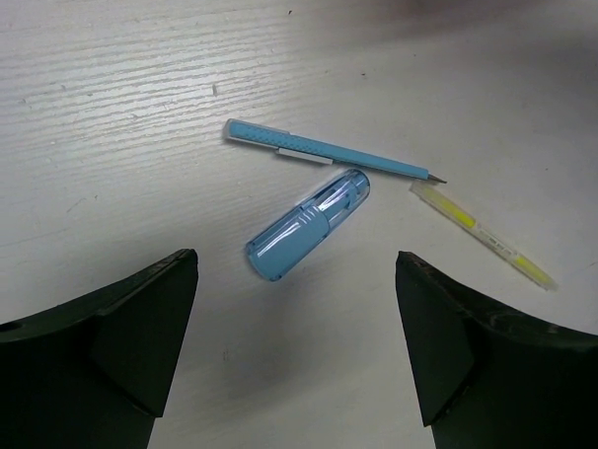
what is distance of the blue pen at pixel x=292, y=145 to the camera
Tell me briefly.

Around 8.3 in.

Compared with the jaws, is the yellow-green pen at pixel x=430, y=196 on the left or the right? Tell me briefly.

Right, no doubt.

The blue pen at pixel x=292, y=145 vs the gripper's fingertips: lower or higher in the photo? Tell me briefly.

The blue pen at pixel x=292, y=145 is higher in the photo.

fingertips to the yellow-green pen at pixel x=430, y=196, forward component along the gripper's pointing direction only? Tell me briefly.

Looks like 3.7 in.

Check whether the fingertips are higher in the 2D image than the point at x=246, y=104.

No.

